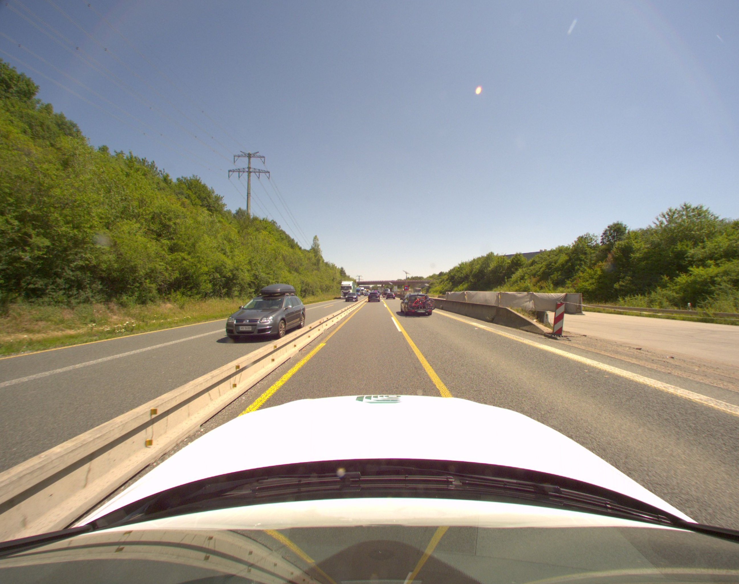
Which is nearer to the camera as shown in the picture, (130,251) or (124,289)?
(130,251)

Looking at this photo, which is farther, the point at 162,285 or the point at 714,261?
the point at 714,261

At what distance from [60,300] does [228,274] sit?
1212cm

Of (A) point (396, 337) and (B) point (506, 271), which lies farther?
(B) point (506, 271)

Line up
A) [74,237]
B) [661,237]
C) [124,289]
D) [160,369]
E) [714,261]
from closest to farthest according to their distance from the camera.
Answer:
1. [160,369]
2. [74,237]
3. [124,289]
4. [714,261]
5. [661,237]

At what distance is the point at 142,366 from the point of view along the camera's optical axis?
581cm

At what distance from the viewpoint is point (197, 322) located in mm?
15043

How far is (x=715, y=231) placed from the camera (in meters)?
27.8

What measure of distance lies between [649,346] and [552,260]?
1948 inches

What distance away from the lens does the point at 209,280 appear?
21.2 m

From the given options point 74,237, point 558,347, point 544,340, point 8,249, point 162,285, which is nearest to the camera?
point 558,347

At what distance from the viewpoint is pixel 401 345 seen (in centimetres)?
783

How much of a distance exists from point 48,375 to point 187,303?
47.1 ft

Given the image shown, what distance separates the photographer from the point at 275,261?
40422 millimetres

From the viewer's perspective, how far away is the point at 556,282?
1875 inches

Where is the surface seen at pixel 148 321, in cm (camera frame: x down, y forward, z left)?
(156, 1385, 1135)

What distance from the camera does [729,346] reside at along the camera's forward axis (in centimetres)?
936

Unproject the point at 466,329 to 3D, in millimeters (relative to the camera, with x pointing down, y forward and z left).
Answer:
(1528, 10950, -3648)

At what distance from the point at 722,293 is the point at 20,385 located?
3756 cm

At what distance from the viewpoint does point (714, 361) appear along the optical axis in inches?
259

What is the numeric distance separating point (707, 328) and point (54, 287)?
32.3 meters

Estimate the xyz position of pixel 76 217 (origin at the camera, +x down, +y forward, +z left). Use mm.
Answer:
(-3086, 11859, 12788)

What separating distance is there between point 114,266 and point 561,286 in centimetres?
5319
